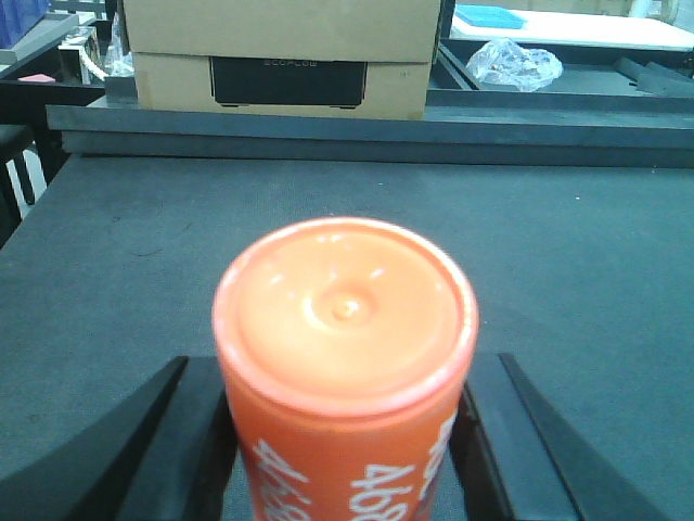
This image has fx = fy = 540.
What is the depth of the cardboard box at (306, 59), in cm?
83.7
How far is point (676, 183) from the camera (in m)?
0.955
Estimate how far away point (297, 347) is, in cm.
9.2
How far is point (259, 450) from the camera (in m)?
0.098
